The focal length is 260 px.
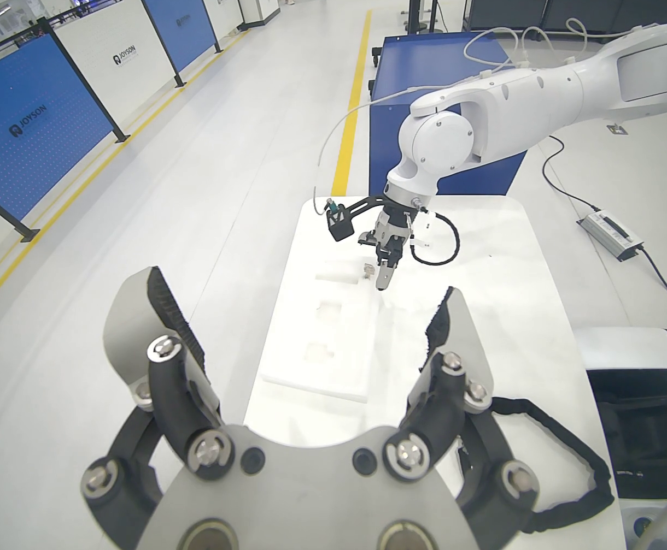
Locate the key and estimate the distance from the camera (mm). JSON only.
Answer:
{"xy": [369, 268], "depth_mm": 590}

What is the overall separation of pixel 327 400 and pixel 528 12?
4495 millimetres

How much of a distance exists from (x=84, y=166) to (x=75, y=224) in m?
1.006

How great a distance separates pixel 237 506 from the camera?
1.98 inches

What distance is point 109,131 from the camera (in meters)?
2.429

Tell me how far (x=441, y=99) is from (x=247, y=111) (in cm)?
288.3

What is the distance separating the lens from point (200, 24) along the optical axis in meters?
3.590

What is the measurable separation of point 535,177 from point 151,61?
415.5cm

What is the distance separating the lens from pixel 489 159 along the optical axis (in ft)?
1.206

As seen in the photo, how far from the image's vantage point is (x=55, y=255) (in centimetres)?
163.6

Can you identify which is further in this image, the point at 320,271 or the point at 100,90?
the point at 100,90

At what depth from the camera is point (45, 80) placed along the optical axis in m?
1.764

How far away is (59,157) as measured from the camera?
1.988 m

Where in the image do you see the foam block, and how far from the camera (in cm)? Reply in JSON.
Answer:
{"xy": [328, 334], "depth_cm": 51.2}

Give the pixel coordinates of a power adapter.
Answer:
(612, 233)

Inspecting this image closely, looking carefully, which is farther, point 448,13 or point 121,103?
point 448,13

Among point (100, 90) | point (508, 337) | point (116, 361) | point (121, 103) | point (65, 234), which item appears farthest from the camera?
point (121, 103)

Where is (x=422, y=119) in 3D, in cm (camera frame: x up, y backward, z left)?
(20.7, -35.4, -11.9)

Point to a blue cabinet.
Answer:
(399, 137)

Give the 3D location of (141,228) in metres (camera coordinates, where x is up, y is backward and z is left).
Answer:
(0.329, -1.712, 1.350)

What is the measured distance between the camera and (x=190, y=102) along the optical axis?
2955 mm
